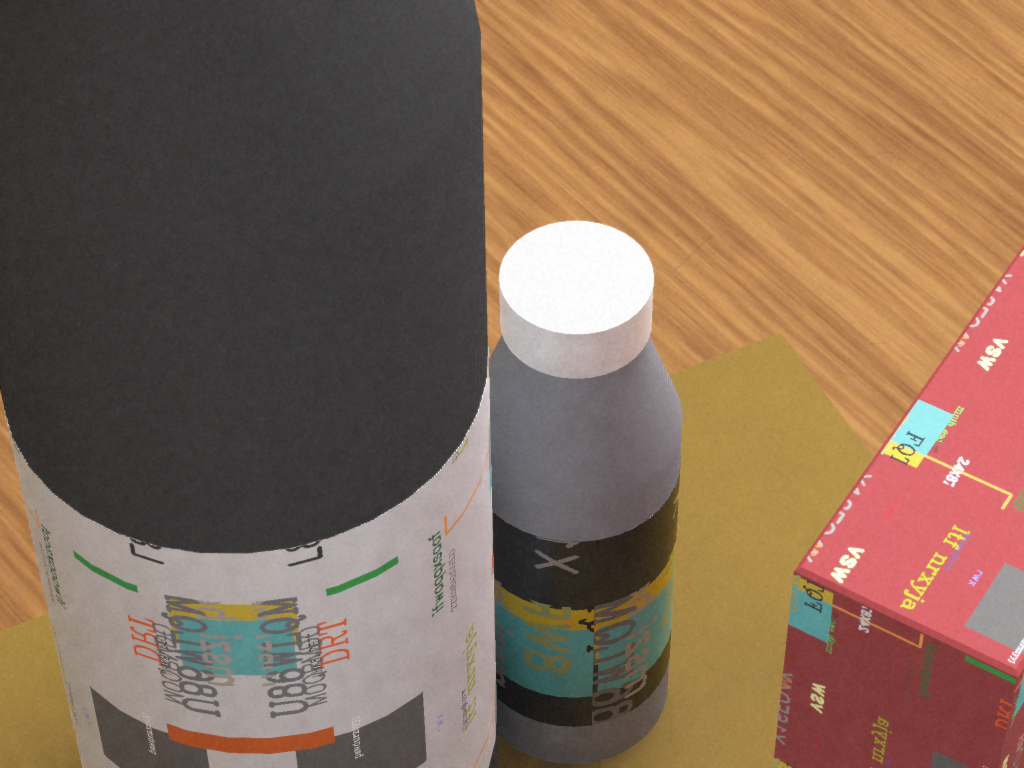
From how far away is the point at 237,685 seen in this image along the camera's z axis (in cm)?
52.5

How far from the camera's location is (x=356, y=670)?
529mm

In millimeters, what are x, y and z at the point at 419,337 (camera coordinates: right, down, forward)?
(-15, -8, 476)

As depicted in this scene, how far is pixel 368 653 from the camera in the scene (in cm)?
52.7

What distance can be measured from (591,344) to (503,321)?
0.067 feet

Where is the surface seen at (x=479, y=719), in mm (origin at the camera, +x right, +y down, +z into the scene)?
(-7, 68, 582)

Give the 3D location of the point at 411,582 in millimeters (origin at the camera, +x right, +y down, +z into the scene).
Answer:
(-18, 36, 521)

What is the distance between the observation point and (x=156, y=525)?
0.492 m

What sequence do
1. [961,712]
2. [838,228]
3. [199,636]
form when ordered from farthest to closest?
[838,228], [199,636], [961,712]

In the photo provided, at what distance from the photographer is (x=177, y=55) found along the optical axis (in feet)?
1.398

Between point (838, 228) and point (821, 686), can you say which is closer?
point (821, 686)

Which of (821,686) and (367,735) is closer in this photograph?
(821,686)

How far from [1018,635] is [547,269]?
143 mm

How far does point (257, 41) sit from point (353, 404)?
7.3cm

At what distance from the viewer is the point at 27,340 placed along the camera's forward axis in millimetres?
472

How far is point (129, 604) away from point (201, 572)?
0.84 inches

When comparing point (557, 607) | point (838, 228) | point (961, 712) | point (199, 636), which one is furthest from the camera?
point (838, 228)

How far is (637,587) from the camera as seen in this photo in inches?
23.93

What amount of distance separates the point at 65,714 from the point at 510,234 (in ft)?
3.121

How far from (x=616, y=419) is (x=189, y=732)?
104mm

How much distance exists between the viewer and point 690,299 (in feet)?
5.119

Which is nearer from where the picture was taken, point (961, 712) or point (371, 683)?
point (961, 712)

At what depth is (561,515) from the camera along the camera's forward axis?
22.94 inches
